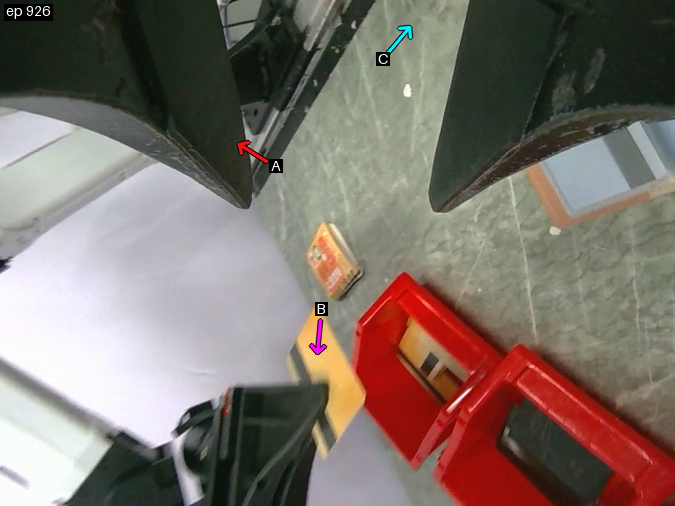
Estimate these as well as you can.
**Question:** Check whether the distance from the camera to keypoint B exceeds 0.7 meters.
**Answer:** No

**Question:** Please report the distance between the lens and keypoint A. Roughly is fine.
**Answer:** 0.14 meters

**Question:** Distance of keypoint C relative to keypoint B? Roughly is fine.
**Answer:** 0.25 meters

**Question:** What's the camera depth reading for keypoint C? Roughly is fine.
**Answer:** 0.31 meters

